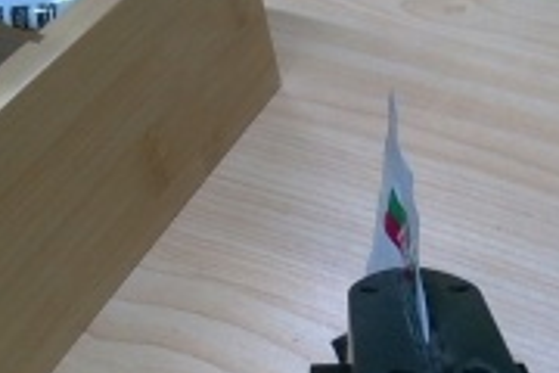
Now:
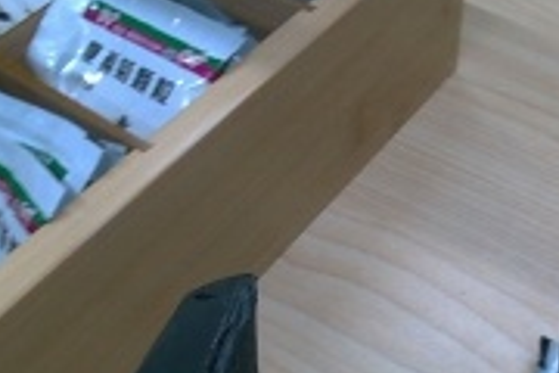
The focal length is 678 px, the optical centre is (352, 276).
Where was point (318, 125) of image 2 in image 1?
[87, 173]
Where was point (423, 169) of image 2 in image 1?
[248, 202]
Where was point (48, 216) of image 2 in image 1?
out of view
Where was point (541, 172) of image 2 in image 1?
[380, 184]
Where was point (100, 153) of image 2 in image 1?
out of view
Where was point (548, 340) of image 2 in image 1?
out of view
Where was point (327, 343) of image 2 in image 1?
out of view
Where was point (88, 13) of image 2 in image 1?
out of view
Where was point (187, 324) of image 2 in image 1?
on the gripper
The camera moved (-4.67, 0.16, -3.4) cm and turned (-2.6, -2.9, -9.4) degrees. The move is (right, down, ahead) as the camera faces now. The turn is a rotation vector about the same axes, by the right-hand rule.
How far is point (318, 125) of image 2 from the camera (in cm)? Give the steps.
Same point in image 1: (87, 173)
Lens distortion: small
With the camera's turn undone = (87, 173) rotated by (2.6, 2.9, 9.4) degrees = (146, 105)
Parallax in x = 146 − 318 = -172 px
Pixels from centre = 146 − 352 = -206 px
Depth = (focal length × move right − pixels from centre × move ahead) ÷ parallax = (678 × (-4.67) − (-206) × (-3.4)) ÷ (-172) = (-3166.26 − 700.4) ÷ (-172) = -3866.66 ÷ (-172) = 22.5 cm
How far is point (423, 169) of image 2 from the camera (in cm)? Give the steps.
Same point in image 1: (248, 202)
Lens distortion: small
With the camera's turn undone = (248, 202) rotated by (2.6, 2.9, 9.4) degrees = (298, 158)
Parallax in x = 298 − 423 = -125 px
Pixels from centre = 298 − 352 = -54 px
Depth = (focal length × move right − pixels from centre × move ahead) ÷ parallax = (678 × (-4.67) − (-54) × (-3.4)) ÷ (-125) = (-3166.26 − 183.6) ÷ (-125) = -3349.86 ÷ (-125) = 26.8 cm
